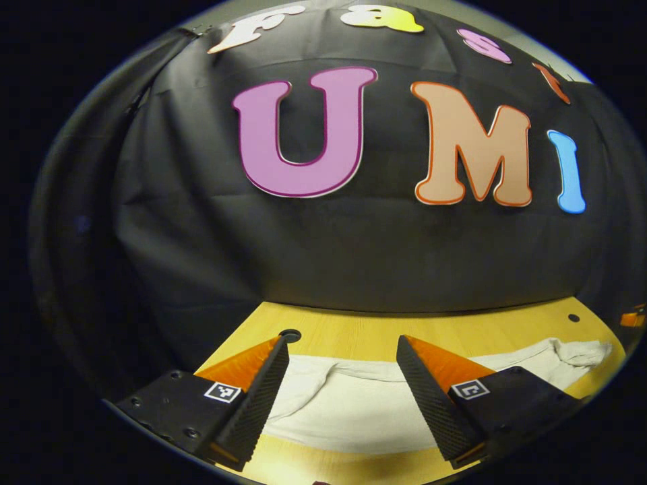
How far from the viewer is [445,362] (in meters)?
0.086

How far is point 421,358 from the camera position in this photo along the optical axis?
3.78 inches

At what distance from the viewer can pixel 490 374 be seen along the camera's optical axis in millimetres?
56

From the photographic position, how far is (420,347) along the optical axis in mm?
109

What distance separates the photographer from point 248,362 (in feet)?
0.320

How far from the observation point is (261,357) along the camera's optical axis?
0.346 feet

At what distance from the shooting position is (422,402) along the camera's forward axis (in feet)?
0.228

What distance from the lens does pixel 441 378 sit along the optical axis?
7.2 cm

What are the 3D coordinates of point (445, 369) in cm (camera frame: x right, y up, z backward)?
(6.1, -7.5, -7.9)

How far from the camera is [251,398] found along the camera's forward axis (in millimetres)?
65
